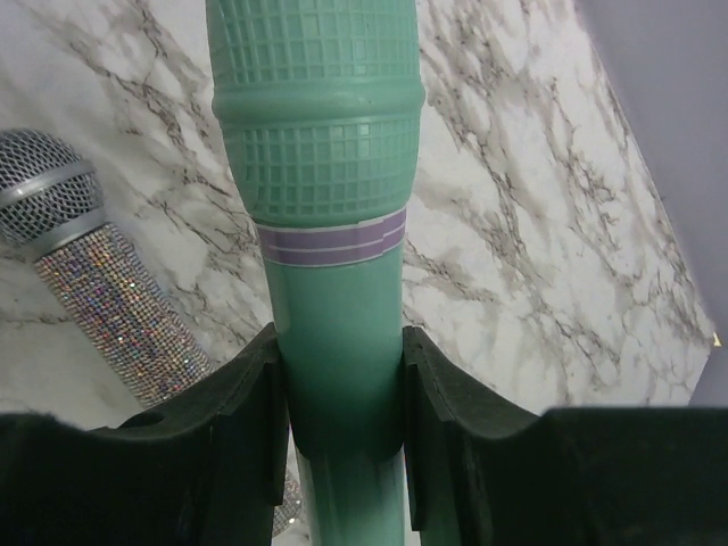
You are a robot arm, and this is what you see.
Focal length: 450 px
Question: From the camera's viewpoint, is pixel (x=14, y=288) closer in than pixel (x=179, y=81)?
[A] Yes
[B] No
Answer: [A]

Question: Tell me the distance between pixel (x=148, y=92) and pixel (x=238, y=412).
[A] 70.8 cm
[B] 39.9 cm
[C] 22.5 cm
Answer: [C]

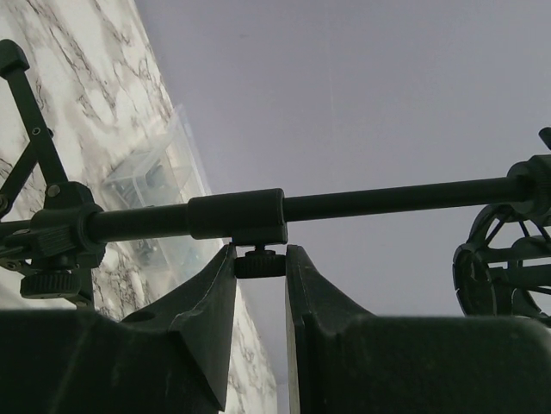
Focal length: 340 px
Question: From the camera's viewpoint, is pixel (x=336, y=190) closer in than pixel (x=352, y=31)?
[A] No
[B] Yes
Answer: [A]

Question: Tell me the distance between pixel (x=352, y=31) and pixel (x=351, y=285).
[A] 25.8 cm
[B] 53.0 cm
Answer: [B]

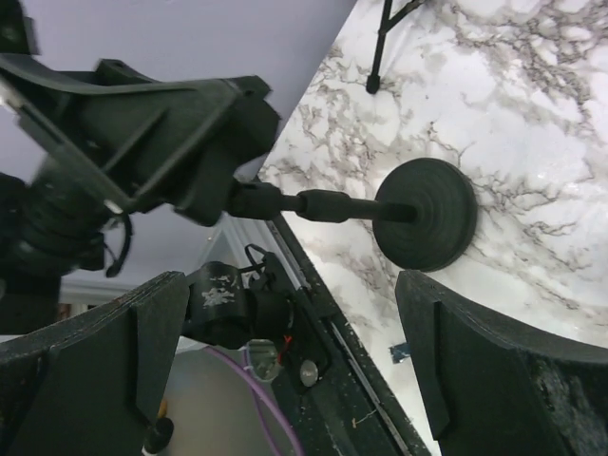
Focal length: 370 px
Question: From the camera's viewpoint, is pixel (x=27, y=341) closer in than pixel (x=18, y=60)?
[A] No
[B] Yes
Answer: [B]

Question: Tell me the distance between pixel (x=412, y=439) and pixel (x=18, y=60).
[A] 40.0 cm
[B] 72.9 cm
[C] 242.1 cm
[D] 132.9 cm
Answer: [A]

